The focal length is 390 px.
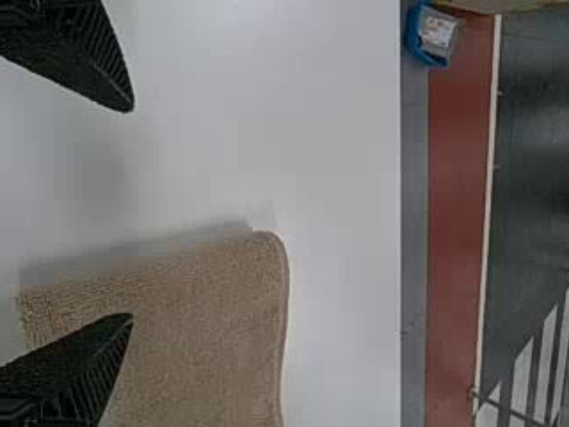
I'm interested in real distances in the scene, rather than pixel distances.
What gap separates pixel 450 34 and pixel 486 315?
2.274 meters

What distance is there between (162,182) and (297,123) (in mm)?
134

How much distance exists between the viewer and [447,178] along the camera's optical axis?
2295mm

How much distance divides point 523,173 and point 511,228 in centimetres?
48.3

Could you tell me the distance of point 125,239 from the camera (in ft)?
0.838

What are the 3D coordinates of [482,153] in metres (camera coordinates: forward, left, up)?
(2.609, -1.356, 0.408)

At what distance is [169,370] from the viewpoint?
274 millimetres

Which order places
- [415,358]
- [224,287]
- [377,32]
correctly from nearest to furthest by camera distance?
[224,287], [377,32], [415,358]

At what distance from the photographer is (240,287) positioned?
300 millimetres

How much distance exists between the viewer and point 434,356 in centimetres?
251.2

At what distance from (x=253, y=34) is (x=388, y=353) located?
40.4 cm

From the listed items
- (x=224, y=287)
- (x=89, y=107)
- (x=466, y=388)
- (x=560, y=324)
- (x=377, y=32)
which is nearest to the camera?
(x=89, y=107)

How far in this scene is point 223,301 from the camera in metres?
0.292

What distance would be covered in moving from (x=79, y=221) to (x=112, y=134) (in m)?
0.058

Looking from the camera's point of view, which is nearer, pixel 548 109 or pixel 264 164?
pixel 264 164

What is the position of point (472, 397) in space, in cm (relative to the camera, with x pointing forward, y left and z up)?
(311.1, -153.1, -150.5)

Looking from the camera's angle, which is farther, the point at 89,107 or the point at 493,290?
the point at 493,290

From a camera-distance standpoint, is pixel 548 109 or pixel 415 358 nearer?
pixel 415 358

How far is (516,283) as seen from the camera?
3497 millimetres

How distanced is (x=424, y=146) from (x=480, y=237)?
1110 mm

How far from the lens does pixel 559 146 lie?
386.8 cm

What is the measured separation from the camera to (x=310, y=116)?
348 millimetres

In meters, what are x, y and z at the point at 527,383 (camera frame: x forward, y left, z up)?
(4.281, -2.734, -1.916)
